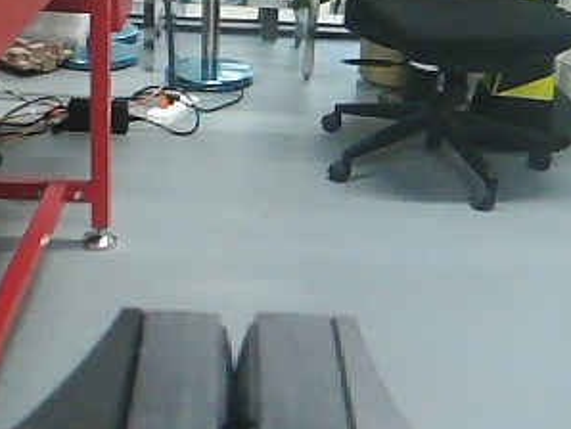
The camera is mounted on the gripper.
### Camera-to-pixel (303,286) range, in feet? Return JSON.
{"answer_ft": 7}

### So how far away from us is pixel (433,290) in this picture, in feet? Return JSON.
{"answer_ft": 7}

### Depth reading at pixel (115,278), in feet? Return JSON.
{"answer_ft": 7}

